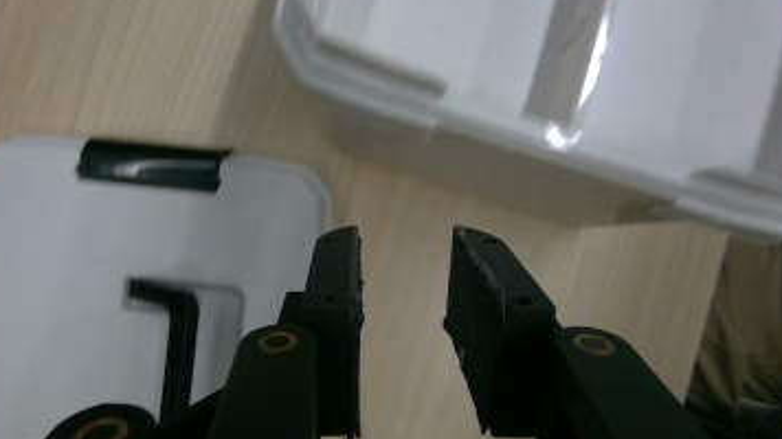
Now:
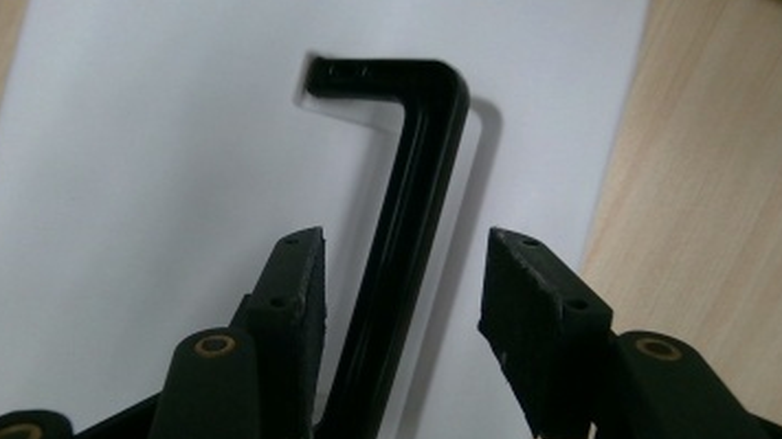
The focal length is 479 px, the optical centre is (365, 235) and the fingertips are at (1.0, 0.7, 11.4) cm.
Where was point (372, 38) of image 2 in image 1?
[158, 268]
